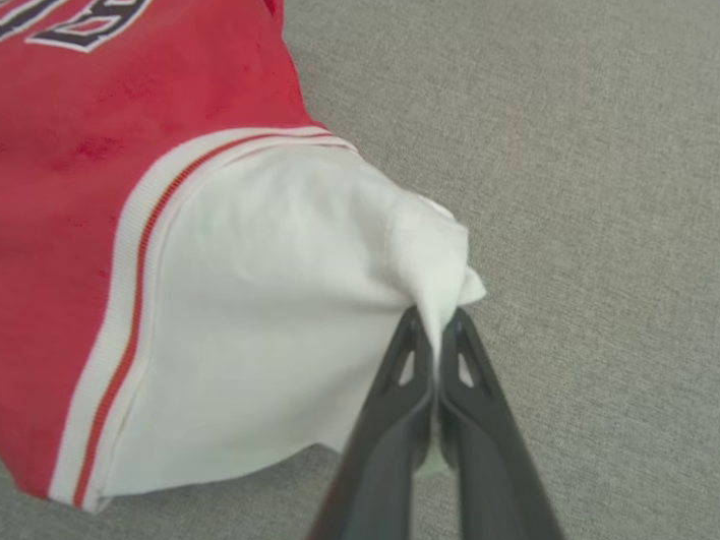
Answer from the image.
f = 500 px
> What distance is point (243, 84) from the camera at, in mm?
198
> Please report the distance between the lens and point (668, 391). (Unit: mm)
189
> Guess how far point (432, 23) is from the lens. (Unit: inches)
10.4
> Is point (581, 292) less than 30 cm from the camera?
yes
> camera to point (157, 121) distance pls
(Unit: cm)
17.7
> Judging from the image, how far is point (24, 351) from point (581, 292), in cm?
20.1
